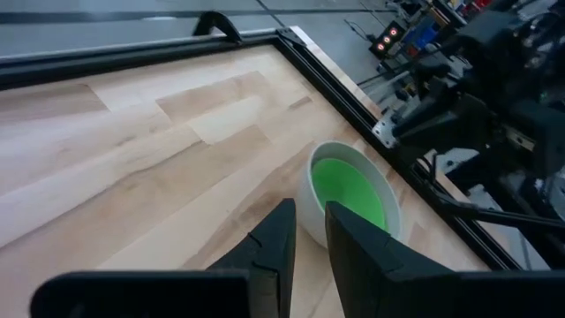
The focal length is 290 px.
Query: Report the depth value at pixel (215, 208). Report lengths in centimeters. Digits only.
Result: 31.3
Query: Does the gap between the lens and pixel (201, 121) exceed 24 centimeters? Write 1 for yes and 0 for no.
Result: 1
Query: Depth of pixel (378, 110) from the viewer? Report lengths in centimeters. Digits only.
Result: 71.4
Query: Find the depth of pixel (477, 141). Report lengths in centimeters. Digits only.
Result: 28.2
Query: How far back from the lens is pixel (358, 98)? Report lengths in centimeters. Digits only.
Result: 68.9
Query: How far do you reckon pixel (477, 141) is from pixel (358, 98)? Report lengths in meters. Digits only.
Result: 0.429
